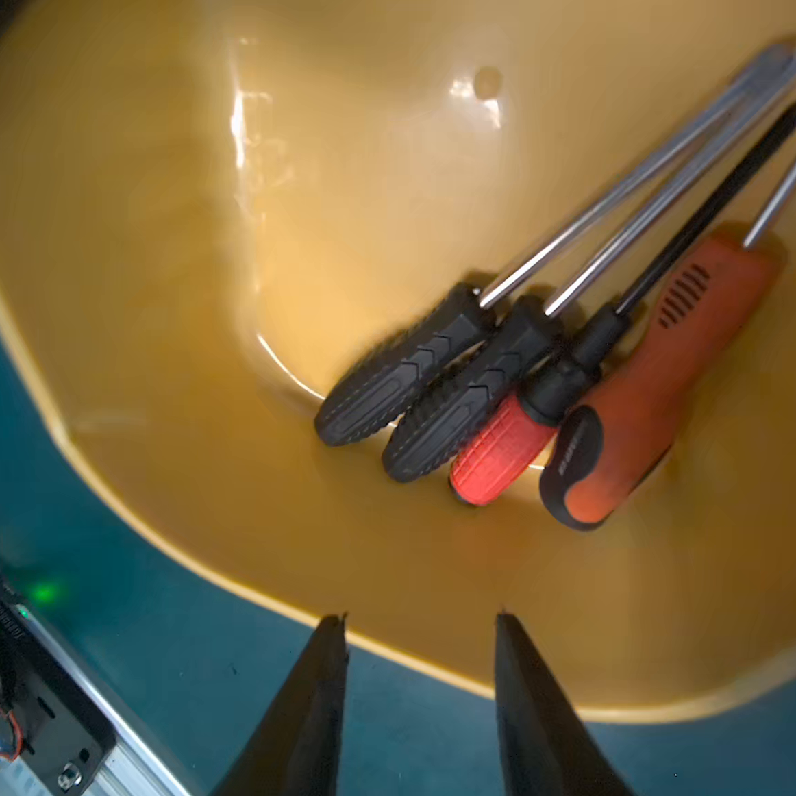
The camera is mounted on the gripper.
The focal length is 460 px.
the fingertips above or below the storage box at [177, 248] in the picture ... below
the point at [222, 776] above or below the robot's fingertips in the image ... below
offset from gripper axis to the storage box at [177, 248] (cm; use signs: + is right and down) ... -6.5, -6.6
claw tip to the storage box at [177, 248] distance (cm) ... 11.6
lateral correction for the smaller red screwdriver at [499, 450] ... right
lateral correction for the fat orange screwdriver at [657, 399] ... right
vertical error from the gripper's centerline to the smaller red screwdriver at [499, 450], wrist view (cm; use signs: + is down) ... -1.3
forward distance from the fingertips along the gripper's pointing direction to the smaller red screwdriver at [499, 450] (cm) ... 5.6
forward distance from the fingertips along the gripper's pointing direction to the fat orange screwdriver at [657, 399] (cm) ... 4.5
